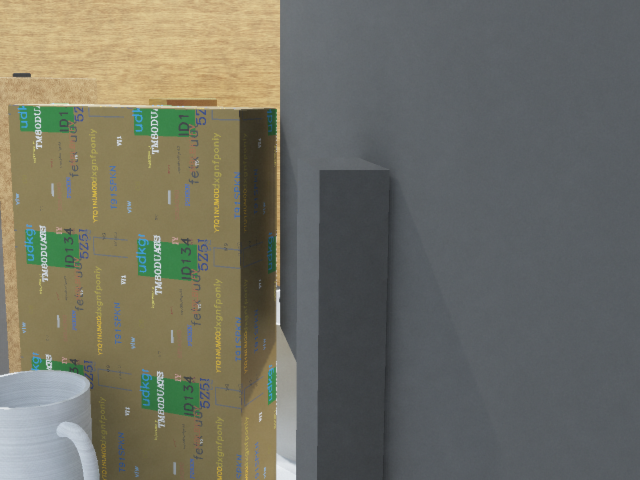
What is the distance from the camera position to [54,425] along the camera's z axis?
58.7cm

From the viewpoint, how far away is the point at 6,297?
3249mm

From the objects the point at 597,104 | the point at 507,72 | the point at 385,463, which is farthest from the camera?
the point at 385,463

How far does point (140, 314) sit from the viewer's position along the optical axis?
2.100 feet

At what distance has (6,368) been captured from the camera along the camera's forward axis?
3.287 meters

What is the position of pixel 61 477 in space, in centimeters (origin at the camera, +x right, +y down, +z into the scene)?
(-17.5, 16.1, 59.6)

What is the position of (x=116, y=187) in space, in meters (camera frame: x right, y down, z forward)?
(-0.146, -0.038, 0.631)

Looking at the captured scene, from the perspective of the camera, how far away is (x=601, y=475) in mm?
163

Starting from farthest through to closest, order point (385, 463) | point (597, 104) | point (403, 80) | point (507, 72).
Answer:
1. point (385, 463)
2. point (403, 80)
3. point (507, 72)
4. point (597, 104)

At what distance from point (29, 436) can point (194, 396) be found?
11.5 cm

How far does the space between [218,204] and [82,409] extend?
17.0 centimetres

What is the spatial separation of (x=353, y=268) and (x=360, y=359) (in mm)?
34

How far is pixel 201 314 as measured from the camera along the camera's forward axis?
24.41 inches

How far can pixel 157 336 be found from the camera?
0.637 metres

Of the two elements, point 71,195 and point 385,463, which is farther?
point 71,195

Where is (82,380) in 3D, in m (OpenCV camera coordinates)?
(-0.172, 0.102, 0.636)

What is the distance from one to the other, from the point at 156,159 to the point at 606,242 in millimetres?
488

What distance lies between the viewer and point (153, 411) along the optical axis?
64.9 cm

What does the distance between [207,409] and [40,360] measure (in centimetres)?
14.9

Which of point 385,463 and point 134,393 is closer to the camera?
point 385,463

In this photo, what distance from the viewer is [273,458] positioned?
0.678 meters

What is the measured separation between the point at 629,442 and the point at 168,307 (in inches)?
19.86
